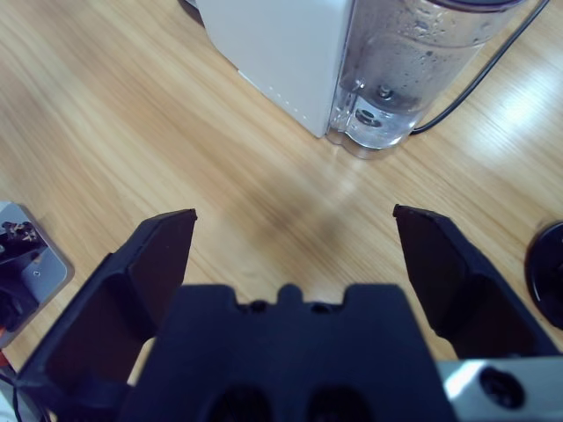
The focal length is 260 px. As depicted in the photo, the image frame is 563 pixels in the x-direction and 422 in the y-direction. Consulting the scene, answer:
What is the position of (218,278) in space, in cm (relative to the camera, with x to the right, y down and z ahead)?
(-6.9, 5.4, 25.7)

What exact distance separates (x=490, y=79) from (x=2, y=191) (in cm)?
56.2

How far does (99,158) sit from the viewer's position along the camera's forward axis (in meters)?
0.28

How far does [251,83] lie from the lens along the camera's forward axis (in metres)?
0.30

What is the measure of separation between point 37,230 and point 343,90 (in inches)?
12.77

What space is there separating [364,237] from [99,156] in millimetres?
297

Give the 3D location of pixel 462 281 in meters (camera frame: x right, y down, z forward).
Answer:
(0.051, 0.017, 0.077)

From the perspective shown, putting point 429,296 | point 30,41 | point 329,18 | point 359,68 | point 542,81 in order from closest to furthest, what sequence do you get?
point 429,296
point 329,18
point 359,68
point 542,81
point 30,41

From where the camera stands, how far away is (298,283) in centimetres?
25.4

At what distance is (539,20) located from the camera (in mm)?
303

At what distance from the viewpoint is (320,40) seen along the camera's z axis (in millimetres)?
170

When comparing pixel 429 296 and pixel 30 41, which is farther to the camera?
pixel 30 41

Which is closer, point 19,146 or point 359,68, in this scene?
point 359,68

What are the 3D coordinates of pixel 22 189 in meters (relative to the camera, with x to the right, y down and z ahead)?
(-0.293, -0.038, 0.279)

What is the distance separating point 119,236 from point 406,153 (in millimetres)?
311

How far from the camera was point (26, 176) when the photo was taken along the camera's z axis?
0.926ft

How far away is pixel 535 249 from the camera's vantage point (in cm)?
24.7

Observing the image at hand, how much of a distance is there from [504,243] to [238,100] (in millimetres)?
314

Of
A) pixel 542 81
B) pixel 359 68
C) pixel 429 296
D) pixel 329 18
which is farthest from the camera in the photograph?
pixel 542 81

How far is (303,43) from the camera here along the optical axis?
0.18 metres

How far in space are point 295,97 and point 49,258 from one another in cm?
28.9

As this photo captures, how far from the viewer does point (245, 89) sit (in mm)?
295

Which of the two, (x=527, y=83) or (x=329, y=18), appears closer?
(x=329, y=18)
